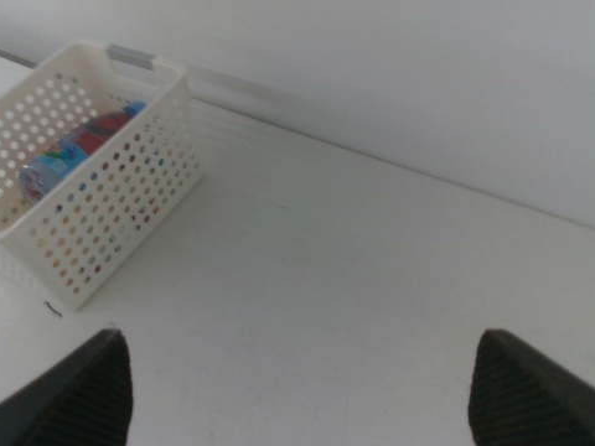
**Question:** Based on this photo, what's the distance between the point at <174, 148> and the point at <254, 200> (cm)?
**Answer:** Estimated: 11.0 cm.

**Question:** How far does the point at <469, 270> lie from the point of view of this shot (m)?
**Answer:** Approximately 0.556 m.

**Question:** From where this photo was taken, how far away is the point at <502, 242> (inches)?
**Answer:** Approximately 22.6 in.

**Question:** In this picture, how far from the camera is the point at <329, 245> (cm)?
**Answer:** About 59.8 cm.

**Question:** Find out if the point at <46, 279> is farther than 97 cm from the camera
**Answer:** no

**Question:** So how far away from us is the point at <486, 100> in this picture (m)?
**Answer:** I'd estimate 0.530 m.

